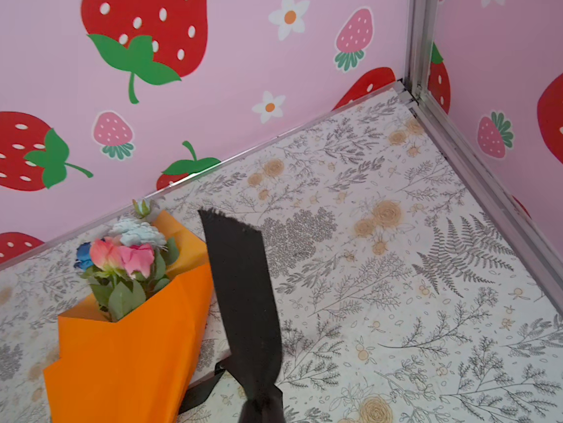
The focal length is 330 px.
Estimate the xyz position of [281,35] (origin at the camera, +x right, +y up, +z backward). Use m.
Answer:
(-0.003, 0.260, -0.548)

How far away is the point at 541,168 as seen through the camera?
45.0 cm

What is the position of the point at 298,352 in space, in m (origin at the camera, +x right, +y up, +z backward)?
(0.022, -0.186, -0.461)

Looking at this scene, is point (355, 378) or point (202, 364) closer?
point (355, 378)

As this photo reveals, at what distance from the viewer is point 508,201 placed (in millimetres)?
518

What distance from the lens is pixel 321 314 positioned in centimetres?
48.0

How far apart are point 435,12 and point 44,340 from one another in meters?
0.853

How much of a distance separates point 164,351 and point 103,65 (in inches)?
15.99

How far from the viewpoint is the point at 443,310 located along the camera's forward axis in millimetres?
444

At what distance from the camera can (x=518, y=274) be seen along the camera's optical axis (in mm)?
443

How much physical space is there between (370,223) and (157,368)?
374mm

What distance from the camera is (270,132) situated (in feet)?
2.235

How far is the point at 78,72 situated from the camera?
49.4 cm

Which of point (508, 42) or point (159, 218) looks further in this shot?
point (159, 218)

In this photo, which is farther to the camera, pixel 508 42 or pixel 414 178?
pixel 414 178

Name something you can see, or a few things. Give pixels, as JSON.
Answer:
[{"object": "ribbon", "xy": [245, 311]}]

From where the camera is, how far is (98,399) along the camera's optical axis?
0.470 meters

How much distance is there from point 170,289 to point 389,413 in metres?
0.331
